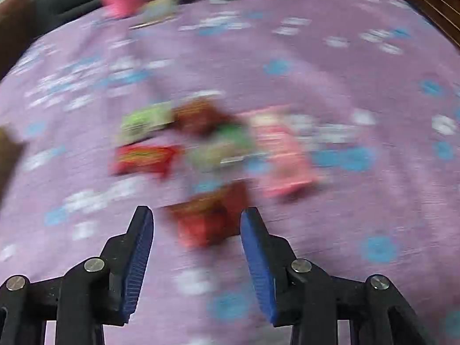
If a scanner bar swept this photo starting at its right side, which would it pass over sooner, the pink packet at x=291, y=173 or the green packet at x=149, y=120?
the pink packet

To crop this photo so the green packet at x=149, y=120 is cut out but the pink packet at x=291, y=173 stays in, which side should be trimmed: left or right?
left

